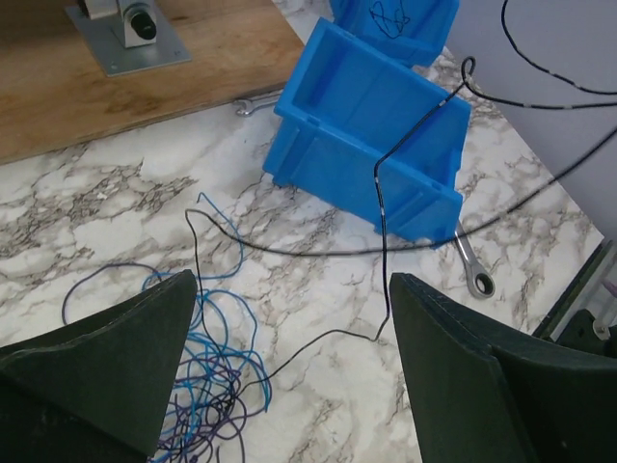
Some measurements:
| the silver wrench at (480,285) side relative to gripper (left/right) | right |
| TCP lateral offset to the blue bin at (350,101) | 5.6 cm to the right |
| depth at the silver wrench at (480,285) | 48.9 cm |
